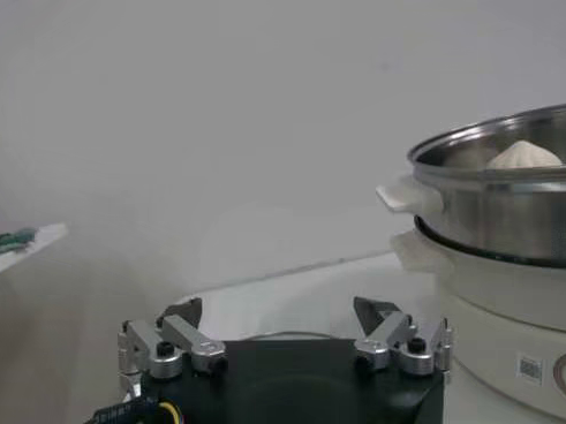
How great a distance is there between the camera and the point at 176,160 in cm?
64.9

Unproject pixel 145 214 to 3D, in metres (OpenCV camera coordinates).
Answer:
(-0.250, 0.005, 0.673)

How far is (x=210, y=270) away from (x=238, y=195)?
0.512 feet

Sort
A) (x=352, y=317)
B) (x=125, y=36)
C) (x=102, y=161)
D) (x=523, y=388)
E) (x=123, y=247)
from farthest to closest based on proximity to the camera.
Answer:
(x=123, y=247), (x=102, y=161), (x=125, y=36), (x=352, y=317), (x=523, y=388)

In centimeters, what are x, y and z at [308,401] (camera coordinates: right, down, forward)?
(0.9, 6.5, 13.1)

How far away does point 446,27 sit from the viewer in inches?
24.10

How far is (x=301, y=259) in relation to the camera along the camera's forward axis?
2.348 ft

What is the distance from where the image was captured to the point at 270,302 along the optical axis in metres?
0.63

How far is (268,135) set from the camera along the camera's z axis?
64.7 cm

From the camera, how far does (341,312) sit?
561 millimetres

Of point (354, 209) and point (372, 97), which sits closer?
point (372, 97)

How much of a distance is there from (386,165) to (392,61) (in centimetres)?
16.9

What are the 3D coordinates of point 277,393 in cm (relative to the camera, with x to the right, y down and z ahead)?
(-0.2, 6.5, 13.5)

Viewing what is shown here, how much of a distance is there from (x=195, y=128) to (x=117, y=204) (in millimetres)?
200

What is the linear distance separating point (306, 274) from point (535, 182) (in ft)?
1.58

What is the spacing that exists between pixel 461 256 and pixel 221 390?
0.836 feet

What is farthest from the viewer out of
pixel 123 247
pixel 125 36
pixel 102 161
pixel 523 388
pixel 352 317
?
pixel 123 247

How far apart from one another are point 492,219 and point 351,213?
1.327 ft

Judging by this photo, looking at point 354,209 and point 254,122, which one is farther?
point 354,209

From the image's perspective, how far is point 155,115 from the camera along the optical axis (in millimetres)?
625

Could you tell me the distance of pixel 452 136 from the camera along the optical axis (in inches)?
18.79

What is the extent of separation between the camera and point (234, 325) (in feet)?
1.91
